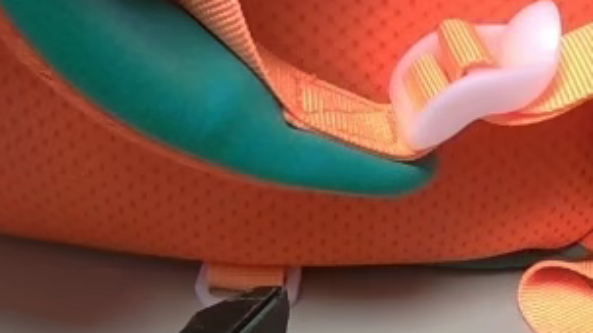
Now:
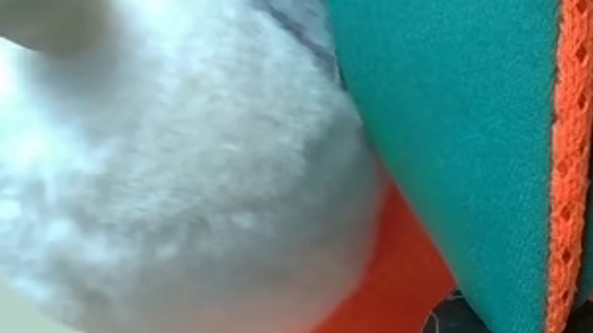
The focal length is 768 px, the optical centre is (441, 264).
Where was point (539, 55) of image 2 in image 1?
out of view
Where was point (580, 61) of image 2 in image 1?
out of view
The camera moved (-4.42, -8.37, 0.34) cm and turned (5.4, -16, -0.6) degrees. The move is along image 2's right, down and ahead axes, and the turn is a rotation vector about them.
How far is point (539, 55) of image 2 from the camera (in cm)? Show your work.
Match in image 1: out of view, so can't triangulate
Estimated depth: about 8.6 cm
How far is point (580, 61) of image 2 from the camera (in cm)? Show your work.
Match in image 1: out of view, so can't triangulate
Estimated depth: about 8.6 cm
